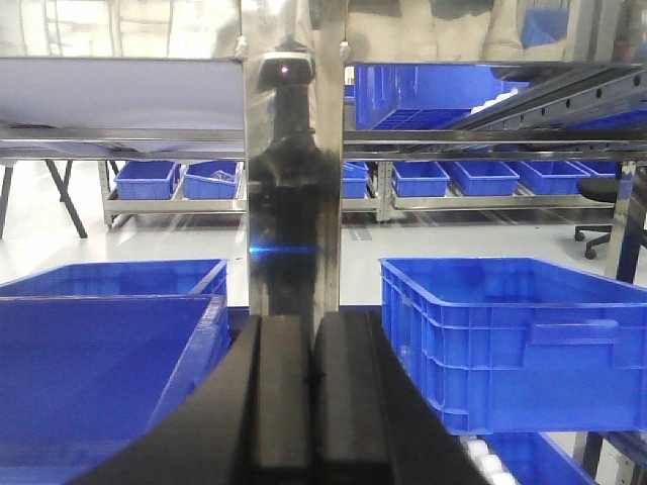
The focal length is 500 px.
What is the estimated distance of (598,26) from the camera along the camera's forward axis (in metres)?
0.30

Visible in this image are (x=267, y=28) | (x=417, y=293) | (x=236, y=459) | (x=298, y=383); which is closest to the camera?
(x=236, y=459)

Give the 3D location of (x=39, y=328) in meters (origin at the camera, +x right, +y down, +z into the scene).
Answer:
(-0.286, 0.113, 0.525)

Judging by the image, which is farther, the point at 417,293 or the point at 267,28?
the point at 417,293

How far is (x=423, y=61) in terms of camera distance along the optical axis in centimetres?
22.3

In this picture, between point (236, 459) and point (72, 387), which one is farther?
point (72, 387)

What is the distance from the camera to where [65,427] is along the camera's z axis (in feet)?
1.76

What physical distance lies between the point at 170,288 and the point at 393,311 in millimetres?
419

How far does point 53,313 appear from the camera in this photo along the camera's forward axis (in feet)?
1.72

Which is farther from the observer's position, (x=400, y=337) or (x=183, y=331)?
(x=400, y=337)

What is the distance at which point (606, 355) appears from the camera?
0.59m

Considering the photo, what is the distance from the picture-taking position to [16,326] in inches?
20.65

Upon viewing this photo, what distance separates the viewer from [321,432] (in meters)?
0.08

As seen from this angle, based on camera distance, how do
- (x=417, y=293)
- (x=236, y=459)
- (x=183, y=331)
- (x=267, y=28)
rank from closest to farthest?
1. (x=236, y=459)
2. (x=267, y=28)
3. (x=183, y=331)
4. (x=417, y=293)

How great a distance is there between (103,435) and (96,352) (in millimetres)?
93

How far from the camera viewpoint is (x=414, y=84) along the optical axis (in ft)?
1.95

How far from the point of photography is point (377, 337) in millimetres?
105

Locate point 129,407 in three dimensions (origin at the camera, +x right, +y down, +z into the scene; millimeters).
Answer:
(-197, 200, 537)

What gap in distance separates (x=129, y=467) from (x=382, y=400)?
40 mm

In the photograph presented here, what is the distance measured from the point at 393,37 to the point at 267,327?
0.17 m

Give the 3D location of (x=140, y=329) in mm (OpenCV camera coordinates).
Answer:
(-183, 115, 528)

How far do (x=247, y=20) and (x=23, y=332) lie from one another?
45.3 centimetres
